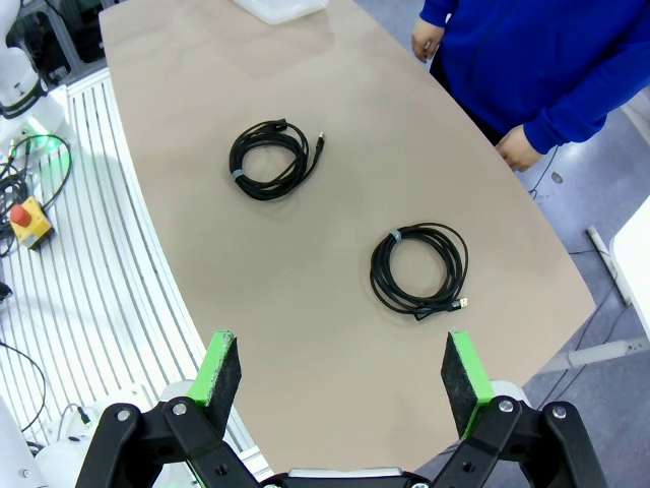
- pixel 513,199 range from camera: 23.4 inches.
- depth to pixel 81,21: 62.6 inches.
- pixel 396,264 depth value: 20.6 inches.
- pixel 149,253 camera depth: 25.1 inches.
